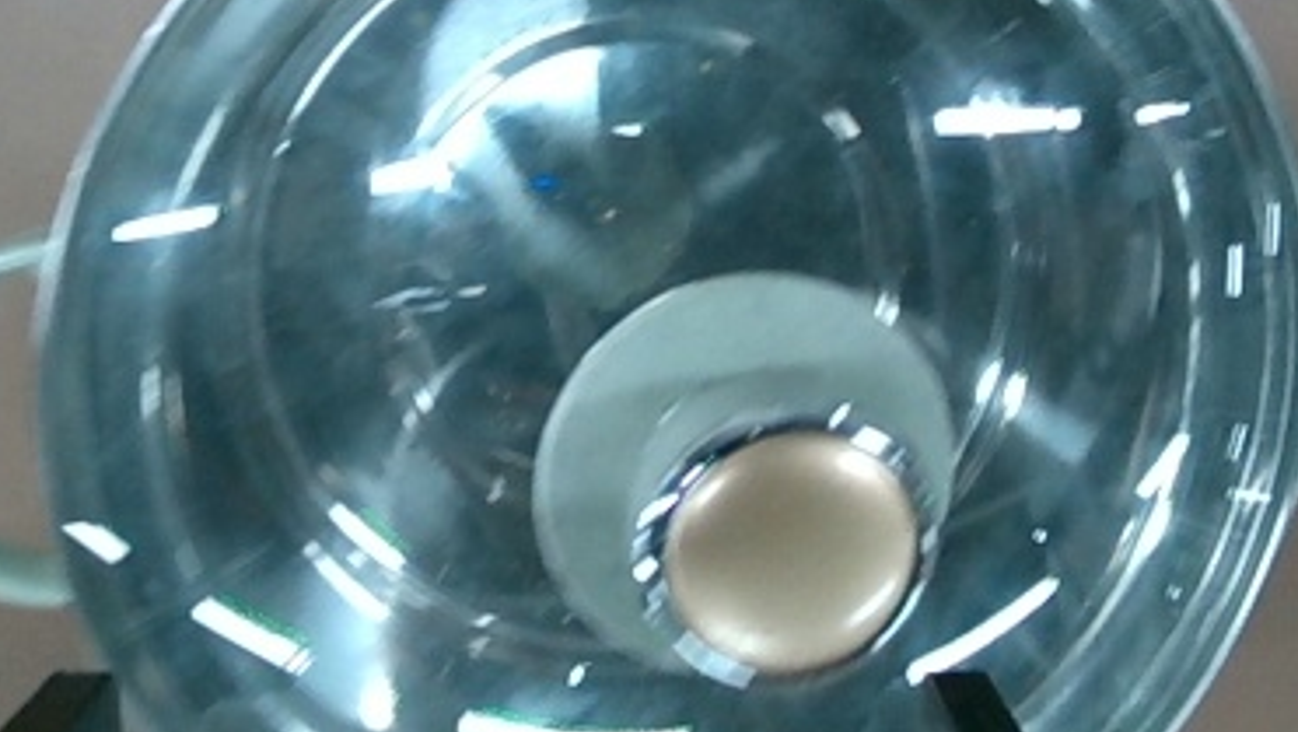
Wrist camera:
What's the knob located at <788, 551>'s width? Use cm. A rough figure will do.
A gripper closing on the knob located at <788, 551> needs an opening of about 3 centimetres.
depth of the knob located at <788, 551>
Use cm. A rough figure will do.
Relative to the camera, the knob located at <788, 551> sits at a depth of 19 centimetres.
